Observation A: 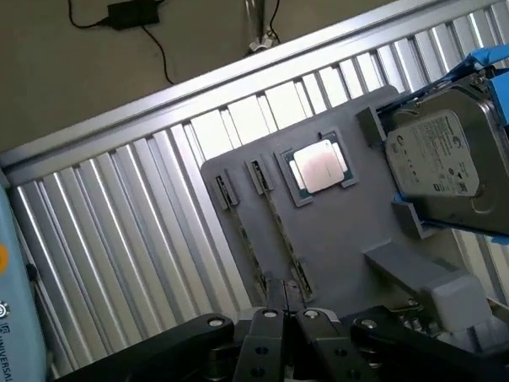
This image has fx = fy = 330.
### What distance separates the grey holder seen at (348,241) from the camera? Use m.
0.325 metres.

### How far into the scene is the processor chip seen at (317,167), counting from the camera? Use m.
0.309 metres.

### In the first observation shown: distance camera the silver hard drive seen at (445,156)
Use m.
0.226 metres.

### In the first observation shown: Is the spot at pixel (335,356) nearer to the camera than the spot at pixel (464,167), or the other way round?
The spot at pixel (335,356).

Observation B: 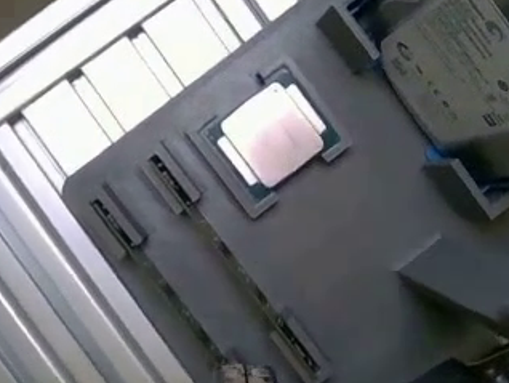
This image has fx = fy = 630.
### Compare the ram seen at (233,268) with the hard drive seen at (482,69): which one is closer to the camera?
The hard drive.

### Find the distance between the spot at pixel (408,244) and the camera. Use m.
0.339 metres.

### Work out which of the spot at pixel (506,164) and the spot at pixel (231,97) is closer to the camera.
The spot at pixel (506,164).

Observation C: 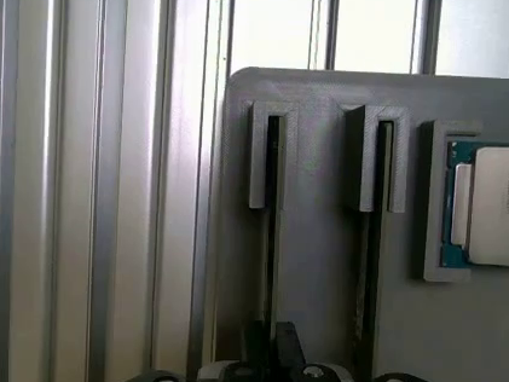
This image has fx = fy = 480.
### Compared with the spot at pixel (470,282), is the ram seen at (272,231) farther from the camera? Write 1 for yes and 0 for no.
0

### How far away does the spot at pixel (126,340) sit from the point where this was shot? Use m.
0.180 metres.

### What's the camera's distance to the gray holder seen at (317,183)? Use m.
0.173 metres.

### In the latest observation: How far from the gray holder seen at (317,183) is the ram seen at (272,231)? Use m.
0.029 metres.

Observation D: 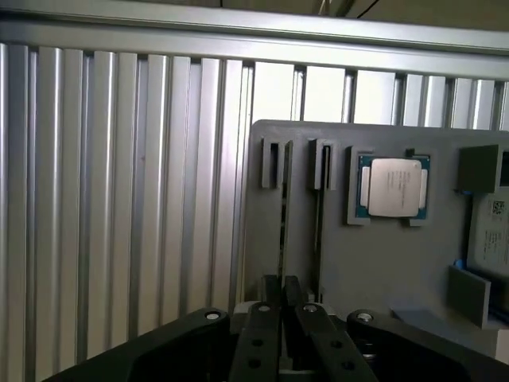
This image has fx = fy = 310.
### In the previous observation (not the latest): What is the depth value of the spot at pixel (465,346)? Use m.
0.181 metres.

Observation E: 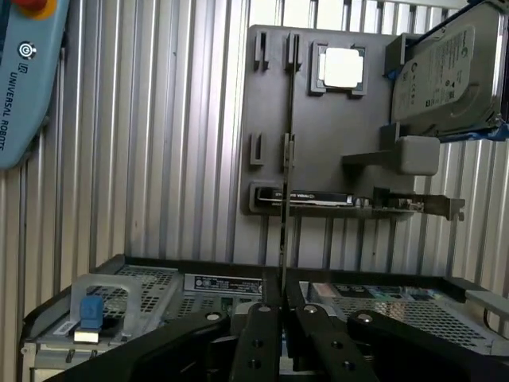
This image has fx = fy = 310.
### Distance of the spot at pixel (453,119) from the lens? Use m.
0.259 metres.

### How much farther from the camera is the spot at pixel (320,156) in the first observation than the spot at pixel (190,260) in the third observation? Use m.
0.129 metres.

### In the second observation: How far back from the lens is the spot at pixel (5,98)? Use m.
0.329 metres.

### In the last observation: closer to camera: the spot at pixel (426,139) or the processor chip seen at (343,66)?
The spot at pixel (426,139).

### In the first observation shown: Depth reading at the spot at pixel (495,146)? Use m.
0.180 metres.

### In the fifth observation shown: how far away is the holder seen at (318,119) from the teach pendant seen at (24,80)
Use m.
0.308 metres.

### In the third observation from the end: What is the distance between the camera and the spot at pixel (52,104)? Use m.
0.175 metres.

